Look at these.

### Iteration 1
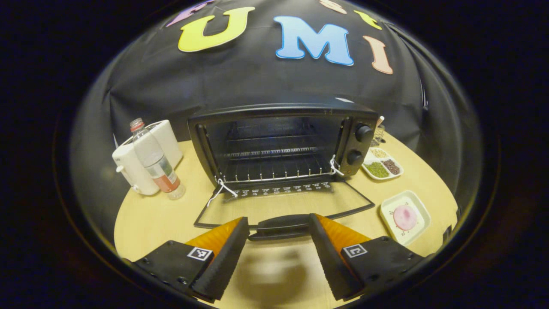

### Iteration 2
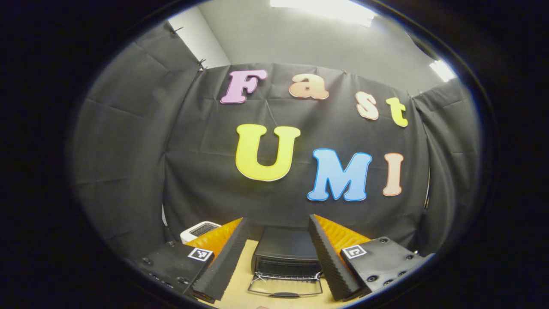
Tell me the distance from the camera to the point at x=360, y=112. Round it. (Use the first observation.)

7 inches

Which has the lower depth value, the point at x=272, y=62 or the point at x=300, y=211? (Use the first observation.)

The point at x=300, y=211

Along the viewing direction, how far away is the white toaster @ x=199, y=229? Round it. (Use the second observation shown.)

19 inches

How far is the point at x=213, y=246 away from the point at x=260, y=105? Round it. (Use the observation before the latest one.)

8 inches

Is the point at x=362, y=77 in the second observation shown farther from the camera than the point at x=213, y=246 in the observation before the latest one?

Yes

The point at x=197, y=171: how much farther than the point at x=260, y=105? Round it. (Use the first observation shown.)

7 inches

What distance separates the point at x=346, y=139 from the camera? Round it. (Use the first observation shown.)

9 inches

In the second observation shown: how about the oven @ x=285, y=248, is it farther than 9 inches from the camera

Yes

